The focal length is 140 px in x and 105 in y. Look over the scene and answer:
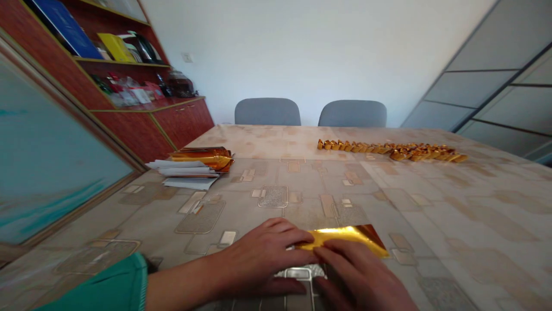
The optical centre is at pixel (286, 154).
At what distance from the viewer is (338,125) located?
810 millimetres

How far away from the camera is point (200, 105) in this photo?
1.503 m

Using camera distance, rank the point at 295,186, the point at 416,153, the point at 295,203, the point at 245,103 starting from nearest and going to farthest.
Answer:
the point at 295,203 < the point at 295,186 < the point at 416,153 < the point at 245,103

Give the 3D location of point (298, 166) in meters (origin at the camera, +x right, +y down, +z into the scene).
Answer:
(0.038, 0.053, 0.438)

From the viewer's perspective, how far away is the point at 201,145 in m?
0.544

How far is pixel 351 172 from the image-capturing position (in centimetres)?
41.5

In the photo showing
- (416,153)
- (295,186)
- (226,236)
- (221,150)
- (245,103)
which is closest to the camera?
(226,236)

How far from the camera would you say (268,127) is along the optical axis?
2.457 feet

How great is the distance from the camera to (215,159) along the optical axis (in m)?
0.419

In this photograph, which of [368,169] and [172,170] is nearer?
[172,170]

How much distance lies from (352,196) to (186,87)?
186.7cm

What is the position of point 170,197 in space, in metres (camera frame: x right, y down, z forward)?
(-0.274, 0.136, 0.319)

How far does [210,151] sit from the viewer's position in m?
0.411

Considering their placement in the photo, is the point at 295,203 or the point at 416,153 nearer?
the point at 295,203

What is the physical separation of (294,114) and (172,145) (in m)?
1.122

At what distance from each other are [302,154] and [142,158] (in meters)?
1.669

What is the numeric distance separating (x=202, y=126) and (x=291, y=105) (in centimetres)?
126.2

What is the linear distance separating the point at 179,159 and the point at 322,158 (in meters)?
0.464

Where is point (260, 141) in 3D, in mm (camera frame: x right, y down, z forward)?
(-112, -70, 591)

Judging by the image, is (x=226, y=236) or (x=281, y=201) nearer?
(x=226, y=236)

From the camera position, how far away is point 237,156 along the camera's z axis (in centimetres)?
47.8

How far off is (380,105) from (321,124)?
368 mm

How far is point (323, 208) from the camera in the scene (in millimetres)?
297
